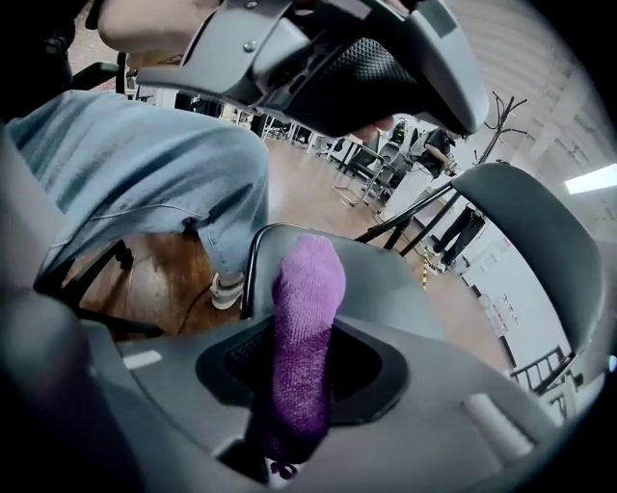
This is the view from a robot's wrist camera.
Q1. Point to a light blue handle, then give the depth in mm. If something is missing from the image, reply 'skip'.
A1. skip

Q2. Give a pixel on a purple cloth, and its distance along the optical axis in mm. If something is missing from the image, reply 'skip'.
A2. (x=308, y=290), 88 mm

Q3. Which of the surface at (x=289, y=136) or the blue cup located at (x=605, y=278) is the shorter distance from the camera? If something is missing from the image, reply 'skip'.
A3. skip

